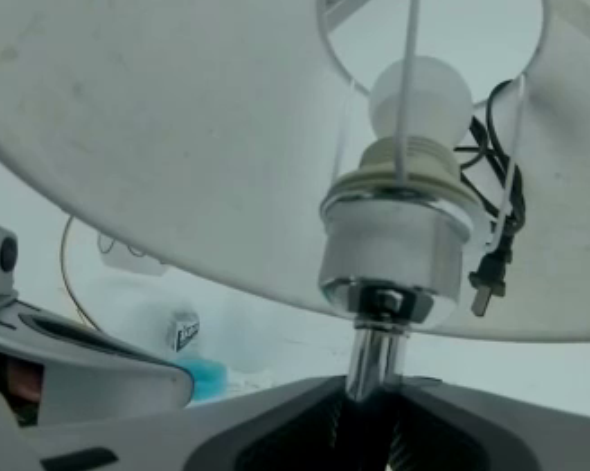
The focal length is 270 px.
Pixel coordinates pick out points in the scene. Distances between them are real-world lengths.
[request] Distance, point (508, 67) to point (340, 20)? No need to be exact. Reply in plain English.
[reply] I get 56 centimetres.
[request] Estimate the camera's range to point (482, 364). No need to be exact. Reply in plain English.
[reply] Close to 32 centimetres.
[request] How far from the camera would you say point (223, 358) is? No need to be exact. Reply in plain English.
[reply] It's about 69 centimetres away.
